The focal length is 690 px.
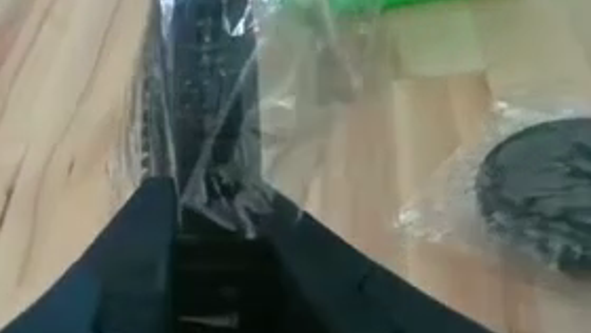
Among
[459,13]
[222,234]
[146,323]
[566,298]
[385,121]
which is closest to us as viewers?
[146,323]

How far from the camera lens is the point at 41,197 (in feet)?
1.20

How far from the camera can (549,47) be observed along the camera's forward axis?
1.176 ft

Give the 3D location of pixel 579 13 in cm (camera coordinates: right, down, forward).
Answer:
(13.7, -7.7, 36.7)

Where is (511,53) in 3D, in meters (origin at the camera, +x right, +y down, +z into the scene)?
(0.103, -0.056, 0.360)

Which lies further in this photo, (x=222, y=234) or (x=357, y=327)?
(x=222, y=234)

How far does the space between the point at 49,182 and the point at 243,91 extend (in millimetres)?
306

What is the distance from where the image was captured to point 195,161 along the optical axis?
9.2 centimetres

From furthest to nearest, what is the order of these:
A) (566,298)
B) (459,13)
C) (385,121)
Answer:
(459,13)
(385,121)
(566,298)

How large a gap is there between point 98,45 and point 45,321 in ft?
1.35

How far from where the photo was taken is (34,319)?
0.197 feet

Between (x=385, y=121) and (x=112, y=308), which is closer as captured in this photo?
(x=112, y=308)

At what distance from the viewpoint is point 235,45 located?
0.315ft

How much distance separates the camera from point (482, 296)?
0.28 meters

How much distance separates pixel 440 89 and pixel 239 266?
283 mm

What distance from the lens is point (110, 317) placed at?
0.204 feet

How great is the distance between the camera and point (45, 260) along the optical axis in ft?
1.10

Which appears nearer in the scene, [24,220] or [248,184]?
[248,184]

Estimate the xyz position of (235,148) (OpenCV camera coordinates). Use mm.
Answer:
(-8, -2, 92)

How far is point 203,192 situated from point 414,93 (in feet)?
0.91

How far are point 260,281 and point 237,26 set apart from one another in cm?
3.6

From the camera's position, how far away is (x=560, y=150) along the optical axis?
30.8cm

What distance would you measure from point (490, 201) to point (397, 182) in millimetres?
40
